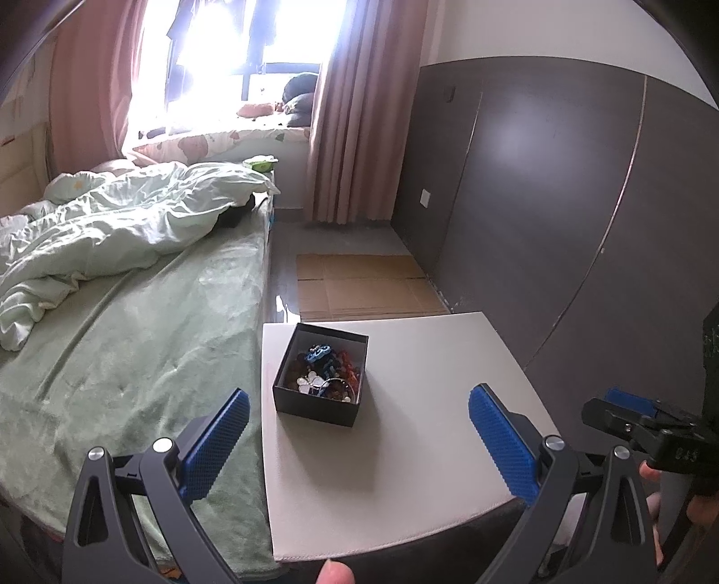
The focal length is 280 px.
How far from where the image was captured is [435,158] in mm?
1290

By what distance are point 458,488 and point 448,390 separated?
0.161 meters

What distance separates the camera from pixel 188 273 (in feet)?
1.782

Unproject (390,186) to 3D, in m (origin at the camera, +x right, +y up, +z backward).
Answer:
(0.207, 0.816, -1.717)

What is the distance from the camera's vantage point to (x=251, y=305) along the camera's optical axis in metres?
0.518

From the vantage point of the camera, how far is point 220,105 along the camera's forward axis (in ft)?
5.820

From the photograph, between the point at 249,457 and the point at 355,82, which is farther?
the point at 355,82

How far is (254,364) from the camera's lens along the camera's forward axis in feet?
1.366

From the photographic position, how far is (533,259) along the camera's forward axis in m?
0.780

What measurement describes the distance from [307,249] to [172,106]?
2132mm

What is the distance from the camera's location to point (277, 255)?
4.876 ft

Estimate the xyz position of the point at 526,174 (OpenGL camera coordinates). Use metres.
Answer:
(0.576, 0.461, -0.743)

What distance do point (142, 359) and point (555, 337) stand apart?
1034 mm

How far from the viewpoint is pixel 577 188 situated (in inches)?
21.90

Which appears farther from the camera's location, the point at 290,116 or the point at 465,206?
the point at 290,116

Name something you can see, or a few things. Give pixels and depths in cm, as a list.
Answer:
- white bench (405, 472): 30.1 cm
- bed (135, 337): 37.8 cm
- black box (320, 380): 35.5 cm

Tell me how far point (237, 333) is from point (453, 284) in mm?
1066

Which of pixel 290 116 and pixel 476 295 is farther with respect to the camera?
pixel 290 116
